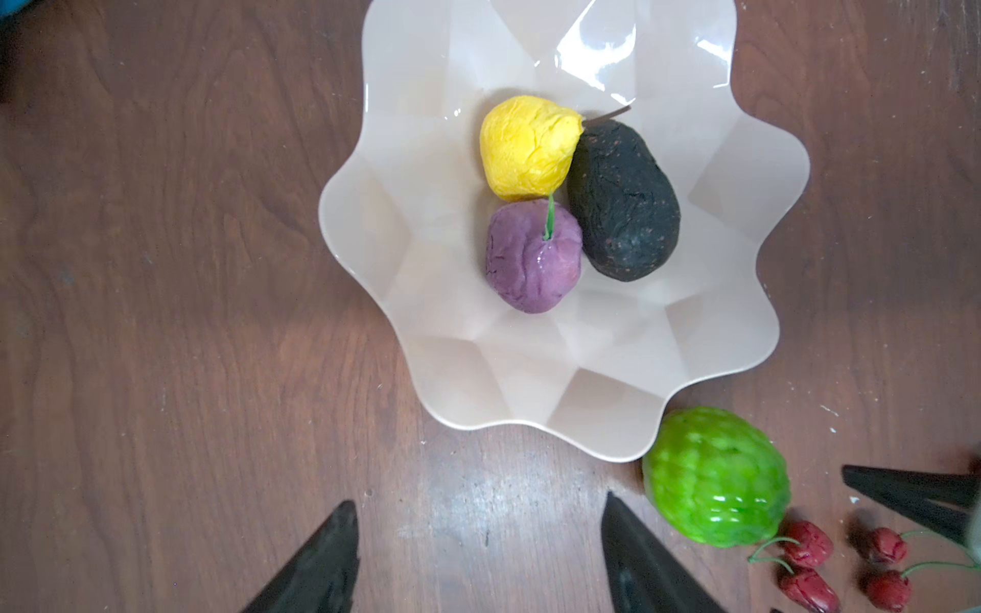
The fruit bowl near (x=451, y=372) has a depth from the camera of 0.174 metres.
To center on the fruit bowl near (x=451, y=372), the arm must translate left.
